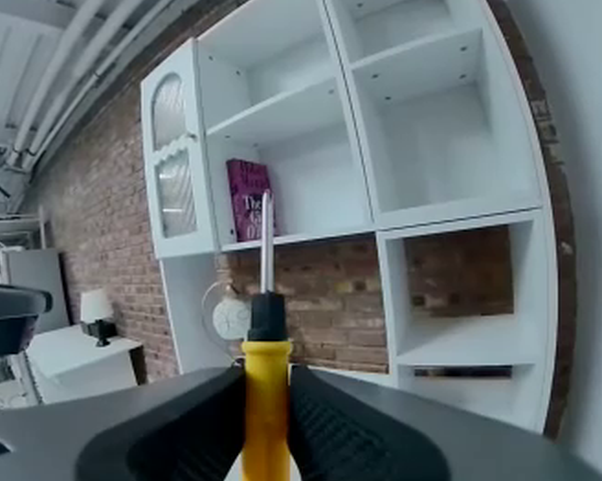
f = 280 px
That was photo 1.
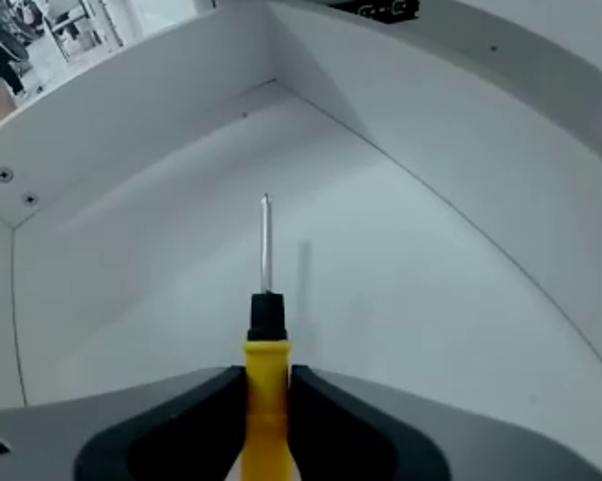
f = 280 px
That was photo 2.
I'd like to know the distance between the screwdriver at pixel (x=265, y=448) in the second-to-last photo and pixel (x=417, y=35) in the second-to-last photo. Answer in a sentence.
Measured in 3D, the distance from the screwdriver at pixel (x=265, y=448) in the second-to-last photo to pixel (x=417, y=35) in the second-to-last photo is 91.0 cm.

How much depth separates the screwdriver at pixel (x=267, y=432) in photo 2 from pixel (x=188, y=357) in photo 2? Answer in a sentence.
The distance from the camera to pixel (x=188, y=357) in photo 2 exceeds that to the screwdriver at pixel (x=267, y=432) in photo 2 by 3.2 cm.

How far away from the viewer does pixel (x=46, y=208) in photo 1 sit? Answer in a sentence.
Measured from the camera, pixel (x=46, y=208) in photo 1 is 247.0 cm away.

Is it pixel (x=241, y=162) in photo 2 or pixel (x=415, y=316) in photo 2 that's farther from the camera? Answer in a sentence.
Between pixel (x=241, y=162) in photo 2 and pixel (x=415, y=316) in photo 2, the more distant from the lens is pixel (x=241, y=162) in photo 2.

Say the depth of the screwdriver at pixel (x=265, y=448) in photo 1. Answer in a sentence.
As far as I can tell, the screwdriver at pixel (x=265, y=448) in photo 1 is 9.6 cm from the camera.

